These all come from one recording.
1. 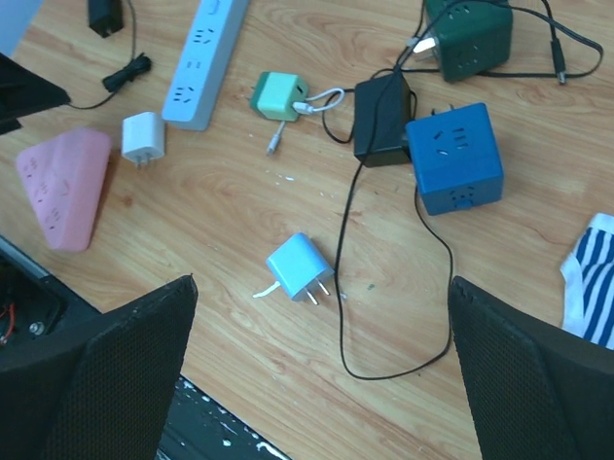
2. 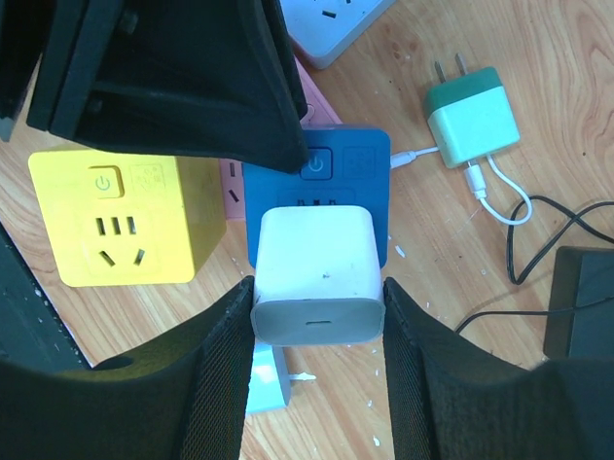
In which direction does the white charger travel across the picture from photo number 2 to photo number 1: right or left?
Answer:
left
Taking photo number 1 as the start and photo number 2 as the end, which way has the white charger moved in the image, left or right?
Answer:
right
